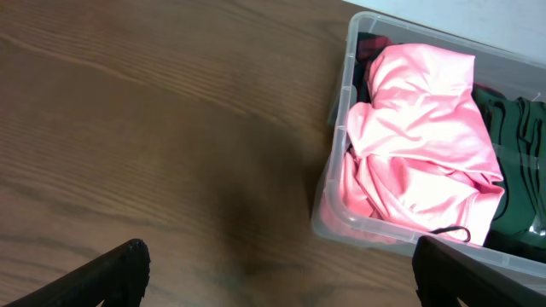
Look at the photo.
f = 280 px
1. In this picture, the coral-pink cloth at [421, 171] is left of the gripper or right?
Right.
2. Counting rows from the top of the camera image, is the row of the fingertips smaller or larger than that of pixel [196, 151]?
Larger.
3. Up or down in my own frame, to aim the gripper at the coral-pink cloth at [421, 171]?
Down.
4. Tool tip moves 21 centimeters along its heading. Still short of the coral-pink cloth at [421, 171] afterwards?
No.
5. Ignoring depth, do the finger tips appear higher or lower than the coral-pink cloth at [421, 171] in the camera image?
Lower.
